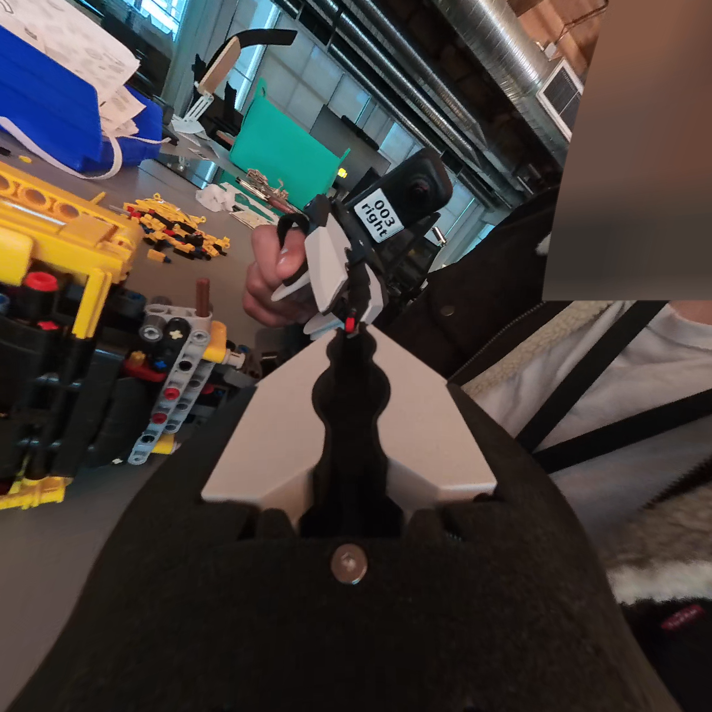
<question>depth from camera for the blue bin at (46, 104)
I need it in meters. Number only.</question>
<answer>0.338</answer>
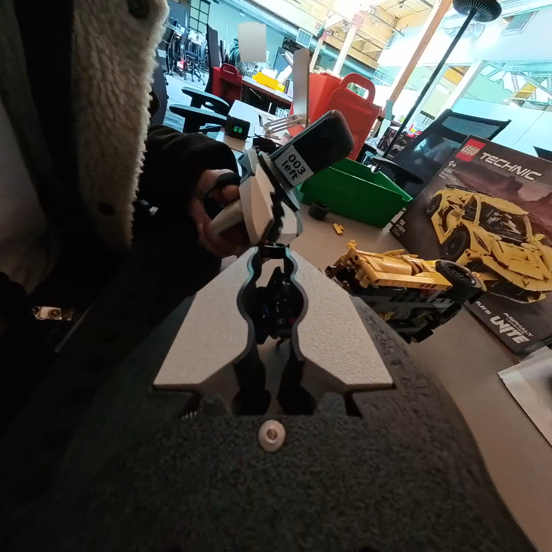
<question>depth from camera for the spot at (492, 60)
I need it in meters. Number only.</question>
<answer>4.045</answer>
